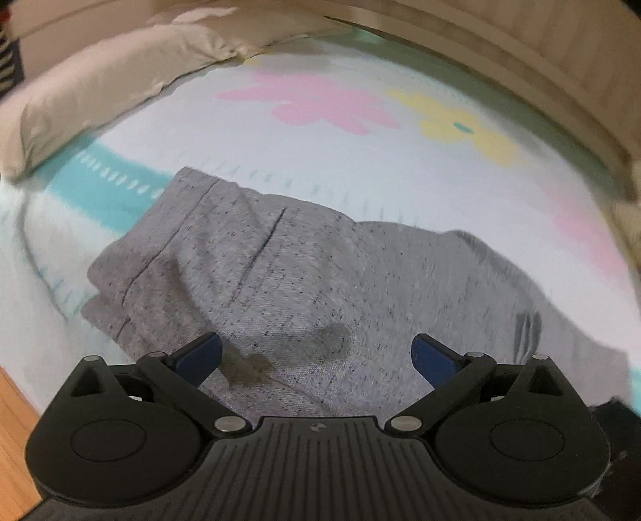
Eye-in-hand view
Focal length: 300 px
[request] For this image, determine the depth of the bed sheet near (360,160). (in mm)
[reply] 375 mm
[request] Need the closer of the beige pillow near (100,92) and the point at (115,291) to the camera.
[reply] the point at (115,291)
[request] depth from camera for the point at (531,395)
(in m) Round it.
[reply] 0.06 m
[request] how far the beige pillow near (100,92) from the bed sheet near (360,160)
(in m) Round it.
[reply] 0.41 m
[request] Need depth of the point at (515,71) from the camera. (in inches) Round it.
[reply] 32 in
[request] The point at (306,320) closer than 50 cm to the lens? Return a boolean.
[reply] true
